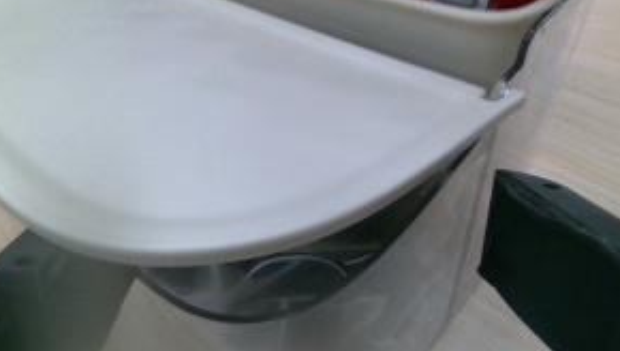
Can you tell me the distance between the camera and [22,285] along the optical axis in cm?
6.1

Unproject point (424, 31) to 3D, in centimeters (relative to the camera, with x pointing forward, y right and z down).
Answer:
(10.9, 2.6, -3.3)

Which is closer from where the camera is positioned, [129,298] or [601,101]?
[129,298]

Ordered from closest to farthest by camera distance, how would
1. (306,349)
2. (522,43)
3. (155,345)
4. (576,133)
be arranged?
(522,43) < (306,349) < (155,345) < (576,133)

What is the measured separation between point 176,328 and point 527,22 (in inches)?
7.27

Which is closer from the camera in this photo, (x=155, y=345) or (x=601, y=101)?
(x=155, y=345)

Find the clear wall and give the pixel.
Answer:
[351, 328]

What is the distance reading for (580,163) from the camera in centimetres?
23.5

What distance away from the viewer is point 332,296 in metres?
0.10

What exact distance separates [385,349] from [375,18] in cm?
9.6

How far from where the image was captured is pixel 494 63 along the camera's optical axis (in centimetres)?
10.4

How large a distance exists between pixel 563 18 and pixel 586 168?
0.15m

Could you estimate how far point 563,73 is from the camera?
277 millimetres

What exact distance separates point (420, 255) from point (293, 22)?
0.07 m

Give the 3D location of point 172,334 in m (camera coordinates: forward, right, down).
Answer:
(0.209, -0.063, 0.073)

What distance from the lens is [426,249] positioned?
12.1 cm

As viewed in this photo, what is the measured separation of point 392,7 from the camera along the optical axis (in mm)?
110

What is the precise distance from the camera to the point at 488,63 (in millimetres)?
104
